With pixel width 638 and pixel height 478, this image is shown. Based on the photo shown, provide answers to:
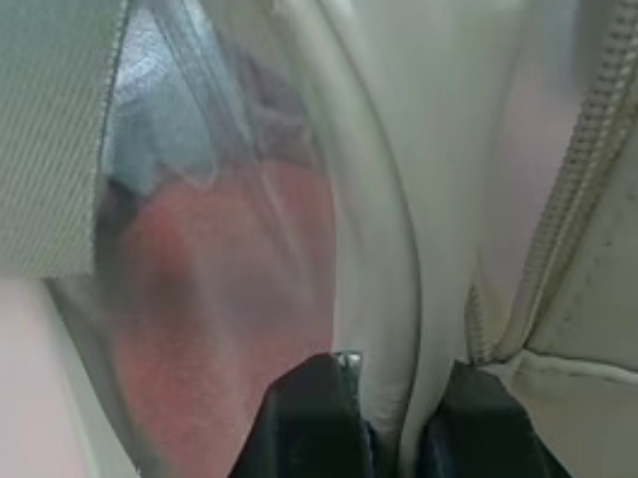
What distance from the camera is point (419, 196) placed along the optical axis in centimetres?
7.8

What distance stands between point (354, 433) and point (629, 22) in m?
0.044

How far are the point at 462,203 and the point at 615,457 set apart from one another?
0.223 ft

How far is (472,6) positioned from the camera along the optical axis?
81 millimetres

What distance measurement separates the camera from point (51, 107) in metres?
0.136

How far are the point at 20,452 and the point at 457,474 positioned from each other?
144mm

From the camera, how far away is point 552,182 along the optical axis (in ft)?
0.321

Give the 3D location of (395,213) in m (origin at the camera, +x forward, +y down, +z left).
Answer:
(0.077, -0.002, -0.006)

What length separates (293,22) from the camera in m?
0.074

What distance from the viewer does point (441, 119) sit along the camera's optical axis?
3.12 inches

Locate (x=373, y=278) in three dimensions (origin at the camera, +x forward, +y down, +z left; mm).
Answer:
(78, 3, -4)

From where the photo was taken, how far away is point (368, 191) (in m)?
0.076

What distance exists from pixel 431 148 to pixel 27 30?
0.073 meters

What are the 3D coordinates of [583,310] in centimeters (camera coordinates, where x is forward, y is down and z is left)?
(10.7, 0.8, -2.9)

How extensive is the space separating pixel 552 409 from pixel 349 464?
57 millimetres

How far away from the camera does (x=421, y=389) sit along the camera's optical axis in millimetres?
80

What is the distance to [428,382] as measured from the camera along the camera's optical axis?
0.263ft
